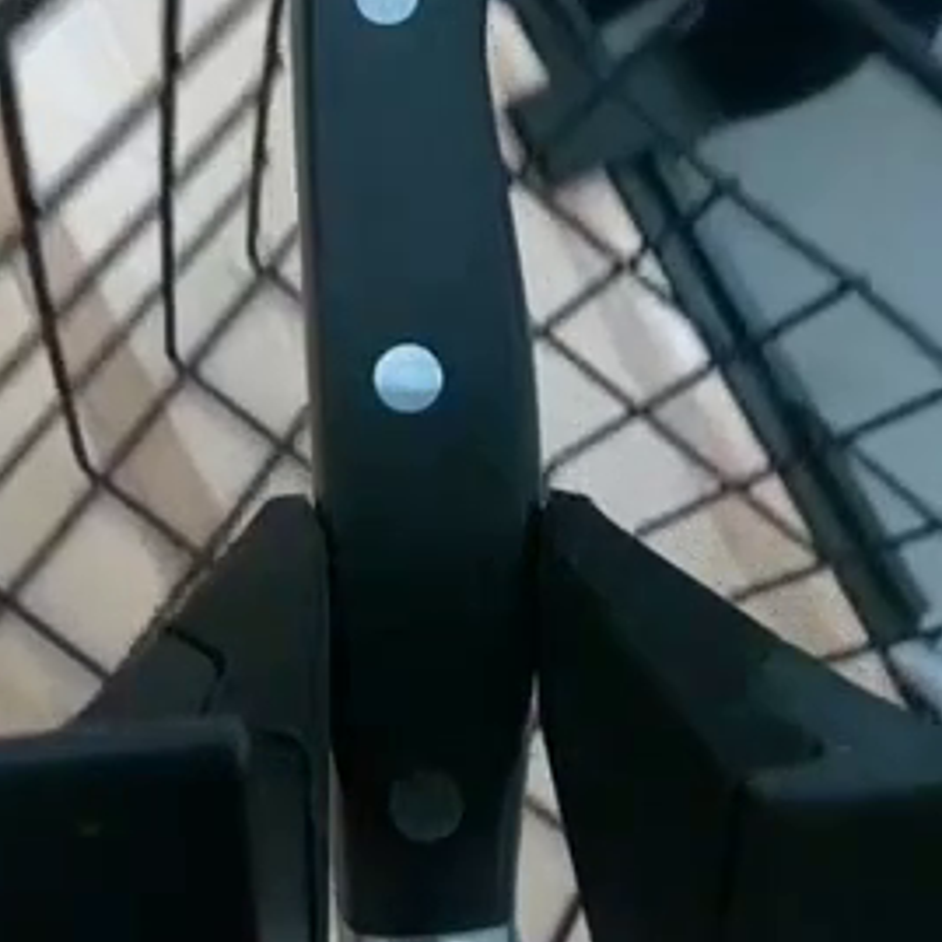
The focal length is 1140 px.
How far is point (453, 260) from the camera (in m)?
0.103
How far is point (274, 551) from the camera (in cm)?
9.0
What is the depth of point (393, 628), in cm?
9.4
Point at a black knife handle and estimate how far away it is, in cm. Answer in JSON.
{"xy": [418, 348], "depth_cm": 10.1}
